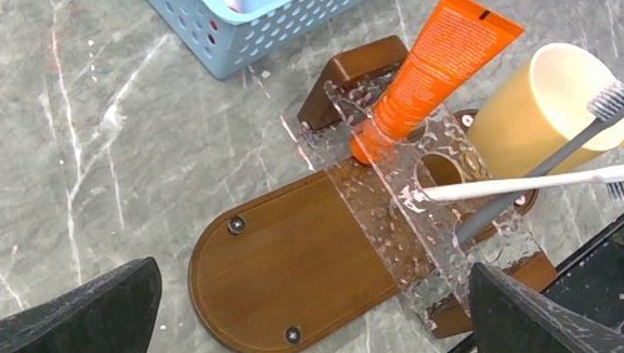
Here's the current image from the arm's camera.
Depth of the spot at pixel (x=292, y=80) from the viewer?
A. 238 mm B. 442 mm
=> B. 442 mm
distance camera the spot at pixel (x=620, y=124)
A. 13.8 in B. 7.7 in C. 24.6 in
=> A. 13.8 in
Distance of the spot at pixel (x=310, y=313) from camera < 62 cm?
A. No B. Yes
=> B. Yes
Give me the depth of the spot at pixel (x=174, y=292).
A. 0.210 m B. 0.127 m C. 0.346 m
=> C. 0.346 m
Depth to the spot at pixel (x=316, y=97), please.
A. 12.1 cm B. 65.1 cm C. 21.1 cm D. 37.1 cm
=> D. 37.1 cm
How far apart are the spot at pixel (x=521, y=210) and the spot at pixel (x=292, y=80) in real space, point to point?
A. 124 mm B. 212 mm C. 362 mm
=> B. 212 mm
